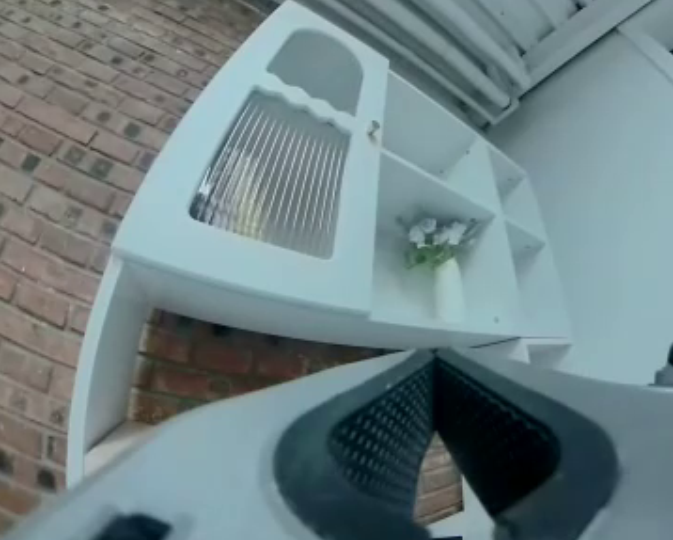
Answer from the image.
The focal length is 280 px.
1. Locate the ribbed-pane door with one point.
(277, 181)
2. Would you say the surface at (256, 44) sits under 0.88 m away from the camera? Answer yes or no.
yes
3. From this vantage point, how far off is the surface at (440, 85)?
approx. 1.244 m
